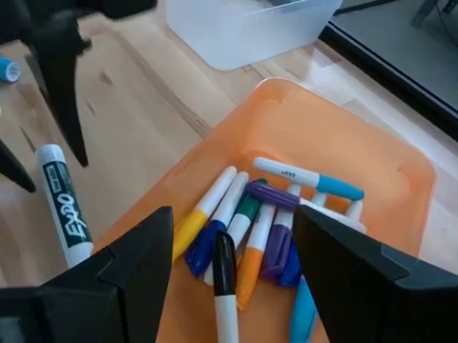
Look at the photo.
For the fingertips to be even with the purple marker located at x=279, y=242, the arm must advance 8.2 centimetres.
To line the gripper up with the orange bin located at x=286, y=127, it needs to move 4.9 centimetres right.
For the fingers to point right at the purple marker located at x=279, y=242, the wrist-cam view says move down.
Straight-line range from the fingertips to the yellow highlighter located at x=191, y=224: 10.0 centimetres.
To center on the purple marker located at x=279, y=242, the arm must translate right.
